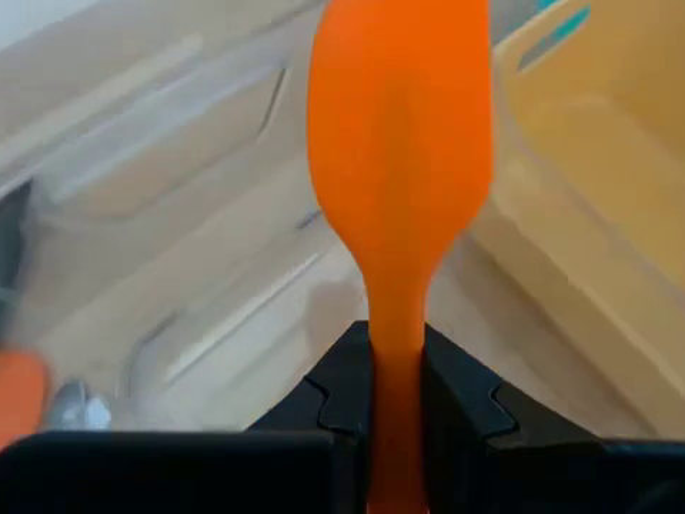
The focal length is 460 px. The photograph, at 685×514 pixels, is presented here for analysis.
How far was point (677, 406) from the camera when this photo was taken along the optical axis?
0.558 feet

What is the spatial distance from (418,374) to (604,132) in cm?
22.2

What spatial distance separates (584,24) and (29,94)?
263 millimetres

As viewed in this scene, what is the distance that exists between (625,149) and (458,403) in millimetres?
234

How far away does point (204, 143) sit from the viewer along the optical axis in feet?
0.753

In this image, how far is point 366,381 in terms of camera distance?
74 millimetres

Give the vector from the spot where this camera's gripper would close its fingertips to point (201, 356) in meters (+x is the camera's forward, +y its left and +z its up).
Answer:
(0.086, 0.070, -0.022)

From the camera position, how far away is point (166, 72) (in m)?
0.241

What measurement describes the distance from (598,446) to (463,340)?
6.94 inches

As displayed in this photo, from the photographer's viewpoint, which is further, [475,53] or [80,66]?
[80,66]

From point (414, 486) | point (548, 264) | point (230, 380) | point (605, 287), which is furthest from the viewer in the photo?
point (605, 287)

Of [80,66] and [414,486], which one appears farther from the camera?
[80,66]

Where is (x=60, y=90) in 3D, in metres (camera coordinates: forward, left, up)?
(0.232, 0.142, 0.084)

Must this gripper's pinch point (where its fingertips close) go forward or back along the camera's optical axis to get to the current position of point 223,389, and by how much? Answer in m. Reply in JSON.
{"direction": "forward", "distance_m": 0.083}

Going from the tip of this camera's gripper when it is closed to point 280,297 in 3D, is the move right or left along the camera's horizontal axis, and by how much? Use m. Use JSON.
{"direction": "left", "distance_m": 0.038}

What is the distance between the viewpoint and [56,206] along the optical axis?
0.695ft

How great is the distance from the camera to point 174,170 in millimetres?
223

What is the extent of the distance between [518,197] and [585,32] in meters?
0.092

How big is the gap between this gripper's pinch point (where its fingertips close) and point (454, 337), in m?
0.107

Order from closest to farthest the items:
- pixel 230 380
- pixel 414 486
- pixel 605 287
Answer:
pixel 414 486
pixel 230 380
pixel 605 287

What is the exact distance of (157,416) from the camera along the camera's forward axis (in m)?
0.187

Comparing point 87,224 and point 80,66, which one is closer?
point 87,224

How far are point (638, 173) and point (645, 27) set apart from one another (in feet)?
0.230

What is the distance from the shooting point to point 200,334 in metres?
0.199

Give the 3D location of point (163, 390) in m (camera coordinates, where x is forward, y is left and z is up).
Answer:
(0.190, 0.074, -0.055)

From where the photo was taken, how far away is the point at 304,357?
0.654ft

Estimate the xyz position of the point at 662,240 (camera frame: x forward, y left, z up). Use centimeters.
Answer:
(22.9, -16.0, 0.8)
